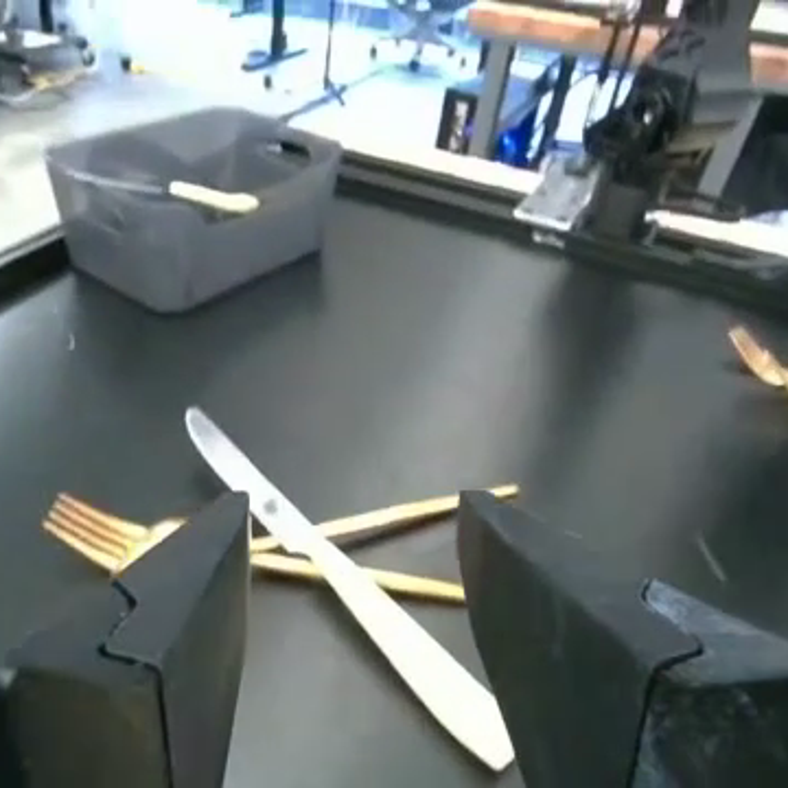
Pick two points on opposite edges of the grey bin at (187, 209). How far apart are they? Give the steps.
Physical span ≈ 20.9 cm
Opposite edges: (66, 240), (336, 176)
Span in the image = √((336 − 66)² + (240 − 176)²) = 277 px
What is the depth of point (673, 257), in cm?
57.8
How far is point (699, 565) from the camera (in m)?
0.336
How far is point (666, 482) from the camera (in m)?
0.382
